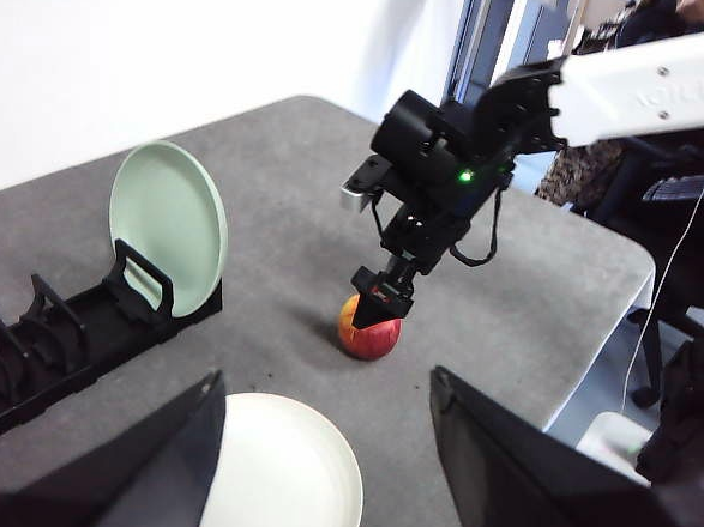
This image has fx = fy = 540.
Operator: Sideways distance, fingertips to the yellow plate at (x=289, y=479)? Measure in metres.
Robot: 0.037 metres left.
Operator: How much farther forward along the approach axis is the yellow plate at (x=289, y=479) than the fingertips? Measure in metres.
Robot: 0.301 metres.
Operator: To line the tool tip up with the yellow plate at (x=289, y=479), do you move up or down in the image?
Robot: Down.
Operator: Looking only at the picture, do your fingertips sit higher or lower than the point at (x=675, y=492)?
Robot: Higher.
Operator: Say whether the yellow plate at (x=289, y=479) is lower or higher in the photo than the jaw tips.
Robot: Lower.
